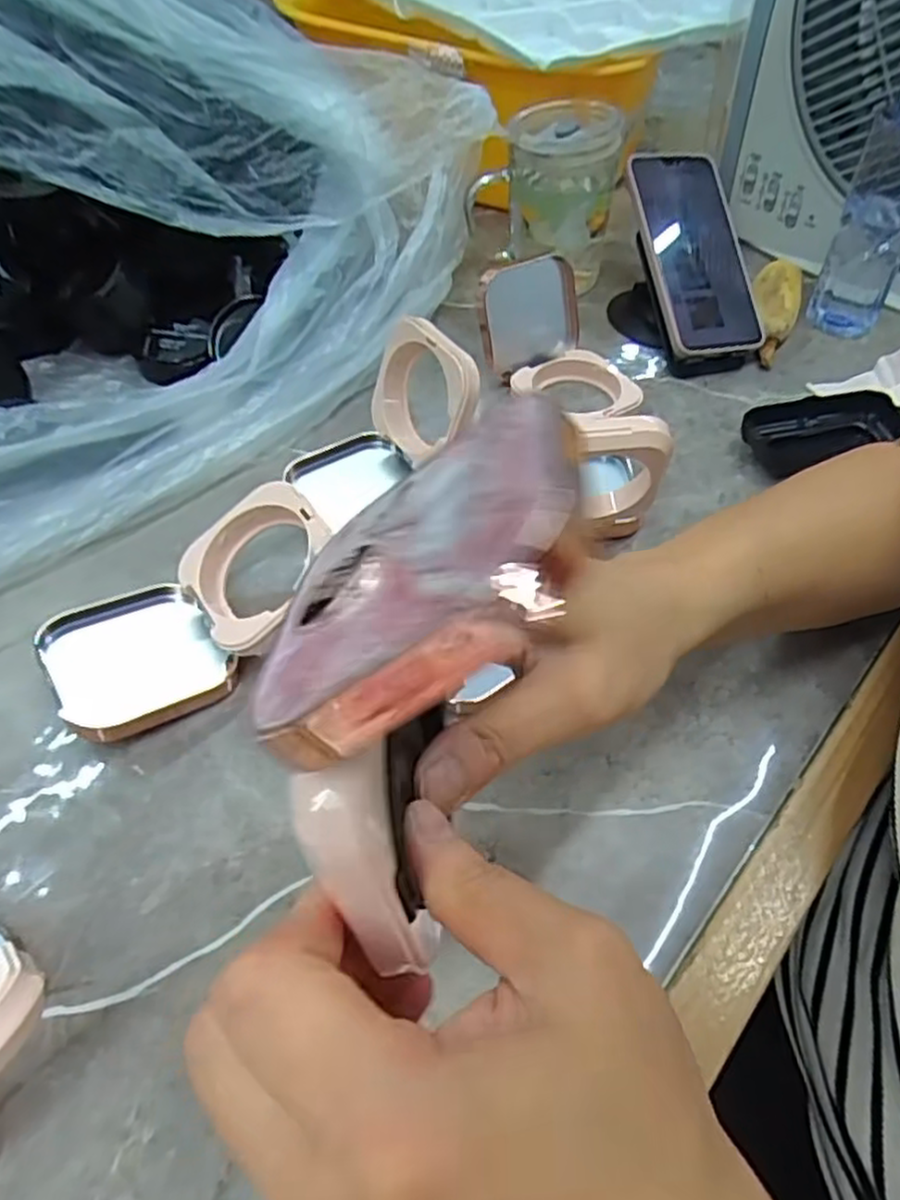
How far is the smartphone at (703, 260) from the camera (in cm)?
55.3
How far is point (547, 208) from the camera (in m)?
0.543
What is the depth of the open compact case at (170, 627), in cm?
36.2
